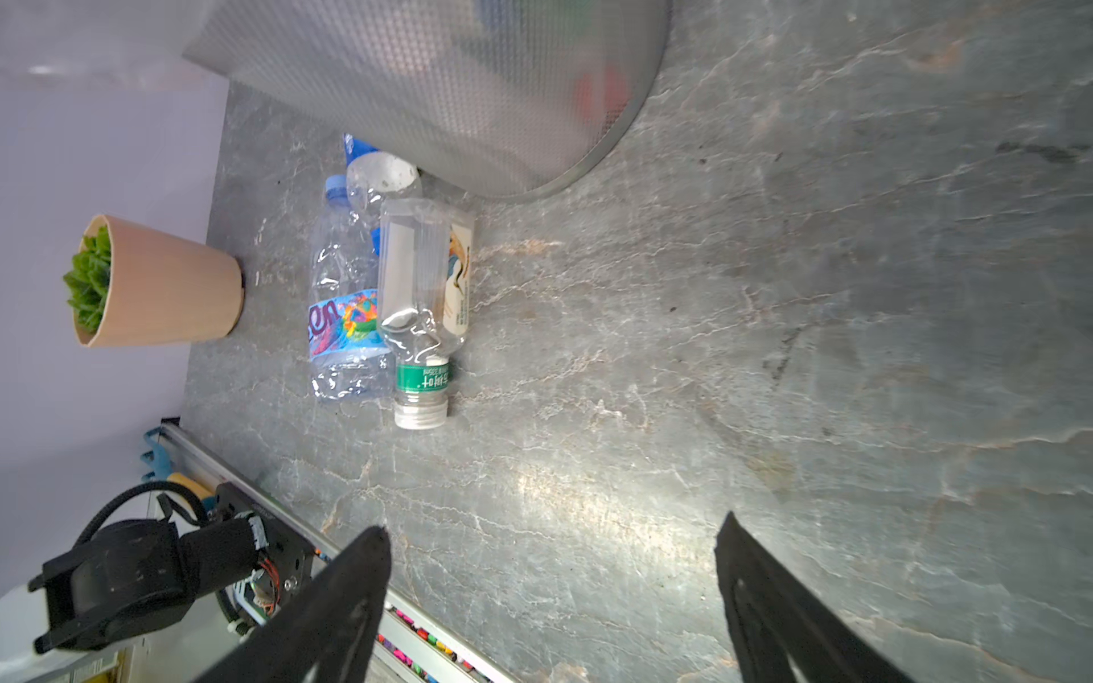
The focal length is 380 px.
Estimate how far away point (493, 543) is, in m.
0.295
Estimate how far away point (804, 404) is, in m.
0.208
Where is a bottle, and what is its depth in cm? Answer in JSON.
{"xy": [347, 349], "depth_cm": 31.8}
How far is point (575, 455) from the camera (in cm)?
26.8
